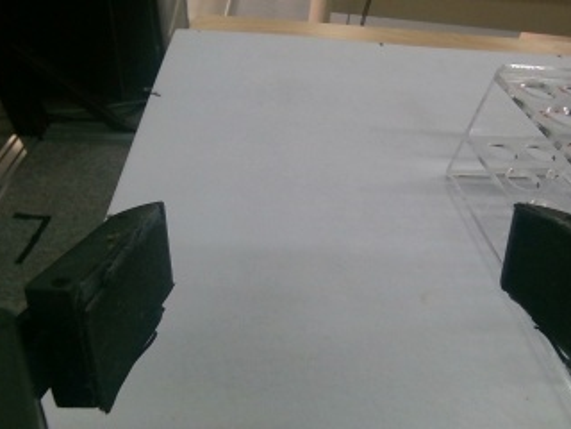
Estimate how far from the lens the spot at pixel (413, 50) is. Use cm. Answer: The camera is 38.5 centimeters from the spot at pixel (413, 50).
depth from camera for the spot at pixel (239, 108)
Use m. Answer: 0.282 meters or so.
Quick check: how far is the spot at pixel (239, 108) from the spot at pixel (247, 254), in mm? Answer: roughly 135 millimeters
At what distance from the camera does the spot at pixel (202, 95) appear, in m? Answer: 0.289 meters, roughly.
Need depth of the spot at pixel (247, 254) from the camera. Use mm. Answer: That's 189 millimeters.
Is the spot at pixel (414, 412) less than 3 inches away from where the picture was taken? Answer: No.
